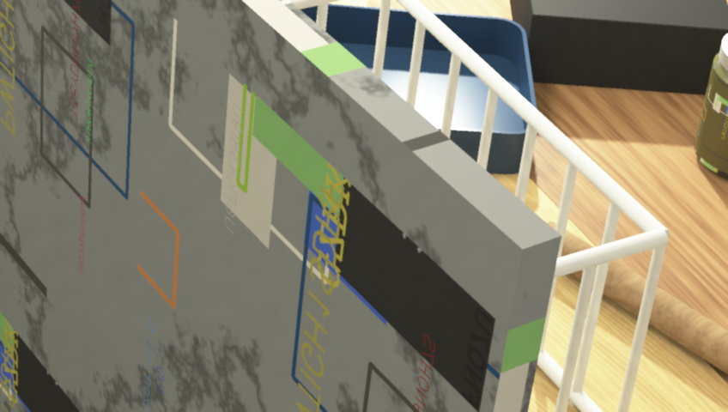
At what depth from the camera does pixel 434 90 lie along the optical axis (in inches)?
65.59

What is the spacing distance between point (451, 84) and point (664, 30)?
1.044 feet

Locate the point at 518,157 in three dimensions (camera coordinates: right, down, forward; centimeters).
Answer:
(11.8, -3.7, 157.8)

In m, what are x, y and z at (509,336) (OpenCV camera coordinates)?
(0.060, 0.053, 0.848)

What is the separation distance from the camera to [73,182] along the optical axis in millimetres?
1177

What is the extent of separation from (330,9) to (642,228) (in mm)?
512

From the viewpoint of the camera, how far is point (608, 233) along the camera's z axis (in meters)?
1.29

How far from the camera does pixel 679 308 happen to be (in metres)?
1.43

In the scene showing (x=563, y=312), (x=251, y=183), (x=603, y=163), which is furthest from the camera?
(x=603, y=163)

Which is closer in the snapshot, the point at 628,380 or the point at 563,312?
the point at 628,380

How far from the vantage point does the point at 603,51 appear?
1.68 m

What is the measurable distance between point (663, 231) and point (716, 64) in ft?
1.22

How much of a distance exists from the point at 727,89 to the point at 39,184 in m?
0.58

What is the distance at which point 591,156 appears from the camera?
5.302ft

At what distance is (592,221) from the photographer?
1546mm

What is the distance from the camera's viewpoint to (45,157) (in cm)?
120.1

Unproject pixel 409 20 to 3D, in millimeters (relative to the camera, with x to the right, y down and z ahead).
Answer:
(37, -152, 1700)

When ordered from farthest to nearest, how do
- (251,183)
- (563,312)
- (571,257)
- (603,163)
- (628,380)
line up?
(603,163), (563,312), (628,380), (571,257), (251,183)

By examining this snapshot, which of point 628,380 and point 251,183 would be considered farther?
point 628,380

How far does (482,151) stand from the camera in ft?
4.59

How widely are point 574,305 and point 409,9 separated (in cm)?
23.9

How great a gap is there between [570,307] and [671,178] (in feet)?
0.64
